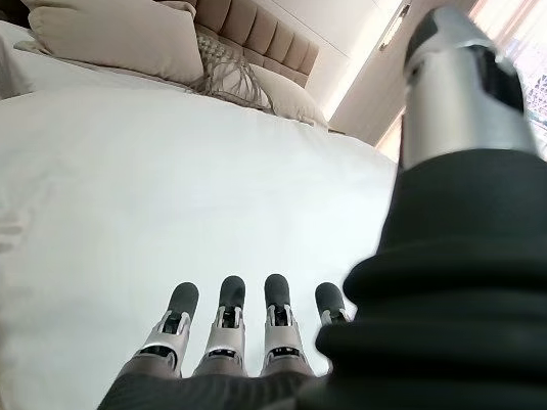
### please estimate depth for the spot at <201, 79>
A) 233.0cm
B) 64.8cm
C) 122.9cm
C

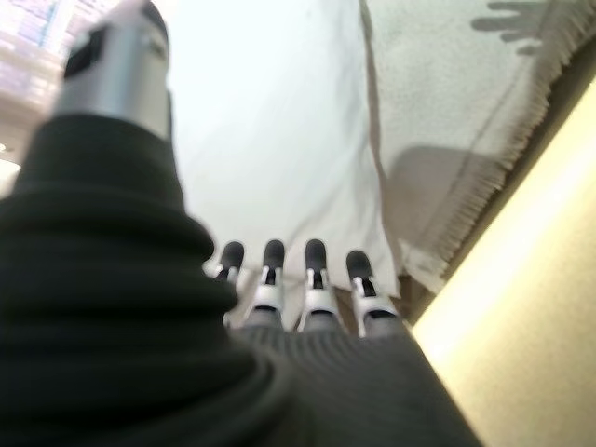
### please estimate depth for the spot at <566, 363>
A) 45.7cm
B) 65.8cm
A

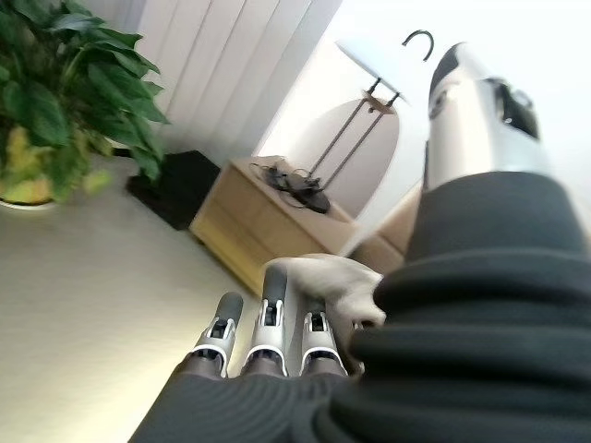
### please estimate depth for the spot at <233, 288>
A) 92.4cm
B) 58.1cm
A

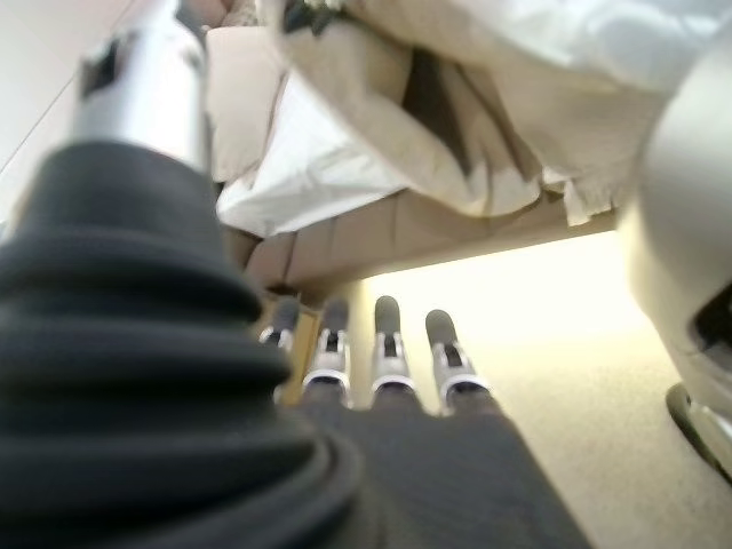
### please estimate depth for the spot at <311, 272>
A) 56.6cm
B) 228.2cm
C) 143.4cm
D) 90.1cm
D

